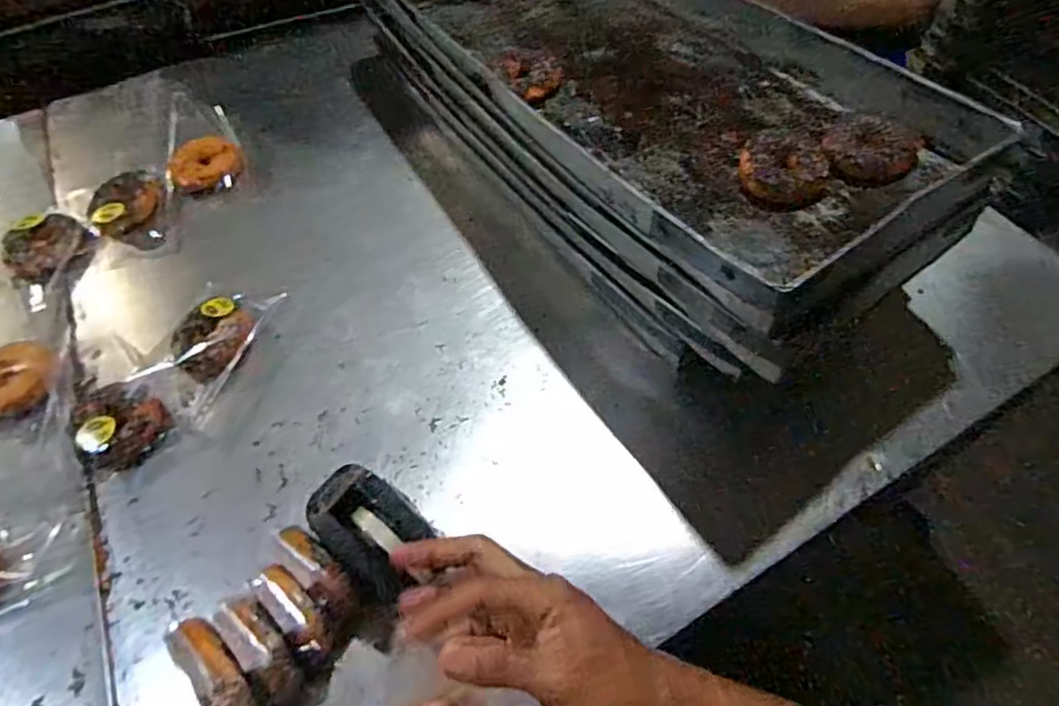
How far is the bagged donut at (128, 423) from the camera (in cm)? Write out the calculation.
Endpoints: (71, 425), (173, 425)
Physical span ≈ 11.8 cm
Span in the image = 173 - 71 = 102 px
Focal length ≈ 640 px
Distance from the camera = focal length * physical span / span in the image = 640 * 11.8 / 102 = 74.0 cm
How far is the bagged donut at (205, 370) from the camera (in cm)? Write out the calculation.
Endpoints: (282, 292), (195, 430)
Physical span ≈ 20.5 cm
Span in the image = sqrt((282 - 195)^2 + (430 - 292)^2) = 163 px
Distance from the camera = focal length * physical span / span in the image = 640 * 20.5 / 163 = 80.5 cm
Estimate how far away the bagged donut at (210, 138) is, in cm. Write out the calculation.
Endpoints: (181, 91), (182, 197)
Physical span ≈ 16.9 cm
Span in the image = sqrt((182 - 181)^2 + (197 - 91)^2) = 106 px
Distance from the camera = focal length * physical span / span in the image = 640 * 16.9 / 106 = 102.0 cm
